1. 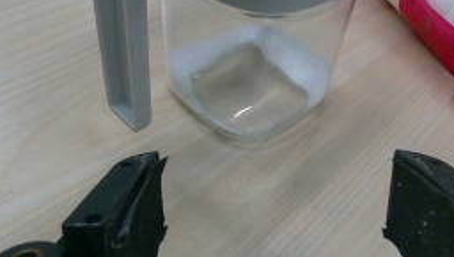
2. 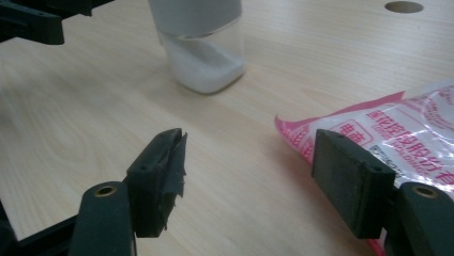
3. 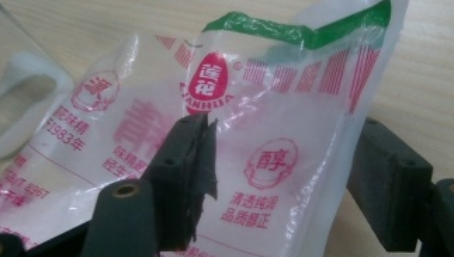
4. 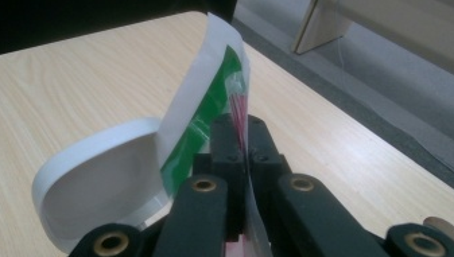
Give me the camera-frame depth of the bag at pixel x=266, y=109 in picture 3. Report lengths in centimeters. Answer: 12.4 centimeters.
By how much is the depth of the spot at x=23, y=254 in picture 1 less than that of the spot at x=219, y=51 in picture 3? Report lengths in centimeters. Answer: 7.2 centimeters.
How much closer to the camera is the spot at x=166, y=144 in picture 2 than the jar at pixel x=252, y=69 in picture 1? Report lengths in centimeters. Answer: 7.0 centimeters.
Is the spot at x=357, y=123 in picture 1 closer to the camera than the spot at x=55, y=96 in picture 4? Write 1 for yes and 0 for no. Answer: 1
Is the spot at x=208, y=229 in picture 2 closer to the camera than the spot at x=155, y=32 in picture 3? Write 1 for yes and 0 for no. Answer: 1
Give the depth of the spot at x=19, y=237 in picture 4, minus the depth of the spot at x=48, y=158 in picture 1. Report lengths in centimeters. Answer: 7.9 centimeters.
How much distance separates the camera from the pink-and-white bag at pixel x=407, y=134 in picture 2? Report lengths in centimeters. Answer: 12.5 centimeters.
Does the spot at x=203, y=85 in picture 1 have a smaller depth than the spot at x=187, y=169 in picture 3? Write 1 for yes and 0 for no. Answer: 0
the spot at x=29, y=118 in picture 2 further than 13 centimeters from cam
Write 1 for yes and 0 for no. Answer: 1
